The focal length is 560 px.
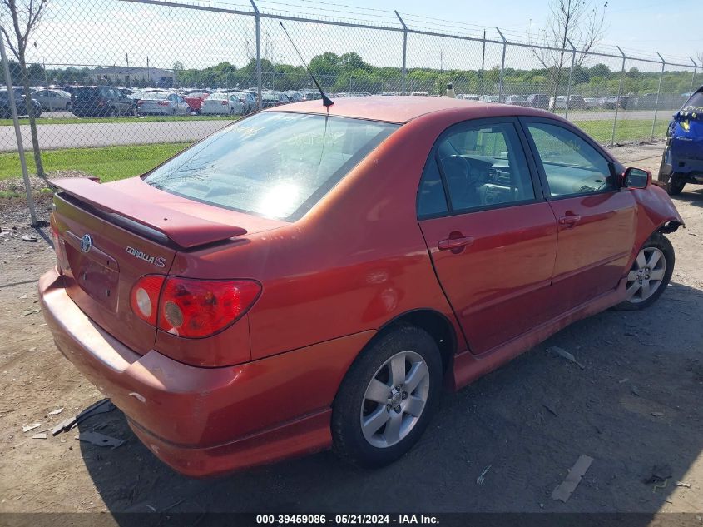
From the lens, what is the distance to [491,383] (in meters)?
3.62

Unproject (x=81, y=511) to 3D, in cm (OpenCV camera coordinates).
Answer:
(-120, 110, 248)

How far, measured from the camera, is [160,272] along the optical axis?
211 cm

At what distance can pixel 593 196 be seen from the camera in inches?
149

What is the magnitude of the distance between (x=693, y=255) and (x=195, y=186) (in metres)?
5.80

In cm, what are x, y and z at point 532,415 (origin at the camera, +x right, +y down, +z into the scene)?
(106, 89, 328)

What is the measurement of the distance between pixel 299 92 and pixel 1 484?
630 centimetres

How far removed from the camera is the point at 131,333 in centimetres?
229

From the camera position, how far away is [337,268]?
7.54 ft

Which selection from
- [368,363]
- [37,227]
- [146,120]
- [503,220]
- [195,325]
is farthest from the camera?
[146,120]

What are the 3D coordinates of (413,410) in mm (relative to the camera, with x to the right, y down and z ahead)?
(312, 743, 2834)

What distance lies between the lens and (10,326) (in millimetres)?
4133

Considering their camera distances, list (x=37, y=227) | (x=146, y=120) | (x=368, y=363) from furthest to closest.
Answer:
(x=146, y=120)
(x=37, y=227)
(x=368, y=363)

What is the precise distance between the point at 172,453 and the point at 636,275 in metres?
4.00

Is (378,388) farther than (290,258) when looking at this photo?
Yes

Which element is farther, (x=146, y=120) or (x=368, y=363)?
(x=146, y=120)

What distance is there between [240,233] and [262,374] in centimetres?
55

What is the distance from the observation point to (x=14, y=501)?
253 centimetres

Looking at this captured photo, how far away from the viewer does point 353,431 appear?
2539 millimetres

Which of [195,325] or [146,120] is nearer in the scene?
[195,325]

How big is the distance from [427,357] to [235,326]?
1.13 m

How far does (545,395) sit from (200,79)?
228 inches

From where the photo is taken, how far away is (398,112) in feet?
9.85
